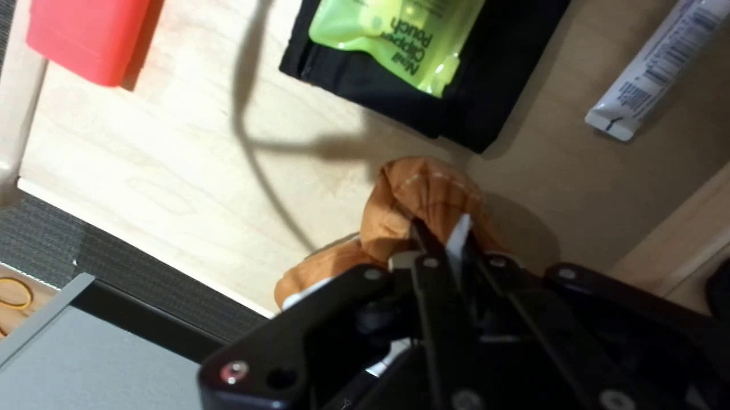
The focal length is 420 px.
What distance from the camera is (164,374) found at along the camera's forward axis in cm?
104.5

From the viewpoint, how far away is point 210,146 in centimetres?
22.0

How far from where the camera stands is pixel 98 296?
3.584 ft

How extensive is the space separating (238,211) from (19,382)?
994 millimetres

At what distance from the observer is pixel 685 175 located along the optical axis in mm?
204

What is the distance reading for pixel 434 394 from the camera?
0.071 meters

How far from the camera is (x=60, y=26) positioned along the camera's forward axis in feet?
0.606

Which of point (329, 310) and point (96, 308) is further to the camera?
point (96, 308)

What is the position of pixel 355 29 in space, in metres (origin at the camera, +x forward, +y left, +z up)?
(0.163, 0.005, 0.069)

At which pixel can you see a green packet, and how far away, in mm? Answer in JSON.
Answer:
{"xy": [399, 40], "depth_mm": 165}

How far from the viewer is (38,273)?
44.81 inches

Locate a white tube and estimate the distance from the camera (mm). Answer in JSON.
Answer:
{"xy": [650, 74], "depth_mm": 174}

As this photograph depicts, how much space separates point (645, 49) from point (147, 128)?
0.236m

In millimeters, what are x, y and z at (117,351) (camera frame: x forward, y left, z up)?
(1025, 612, -356)

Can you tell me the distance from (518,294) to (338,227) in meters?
0.139

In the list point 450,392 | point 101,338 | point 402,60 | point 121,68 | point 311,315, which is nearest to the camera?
point 450,392

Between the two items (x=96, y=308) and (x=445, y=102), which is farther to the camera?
(x=96, y=308)

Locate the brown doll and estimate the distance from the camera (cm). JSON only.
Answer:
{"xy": [428, 188], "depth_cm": 16.3}

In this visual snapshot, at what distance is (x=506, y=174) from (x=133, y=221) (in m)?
0.211

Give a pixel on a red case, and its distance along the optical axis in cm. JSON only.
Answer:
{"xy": [88, 36], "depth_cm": 18.6}

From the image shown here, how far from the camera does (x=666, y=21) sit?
0.170m
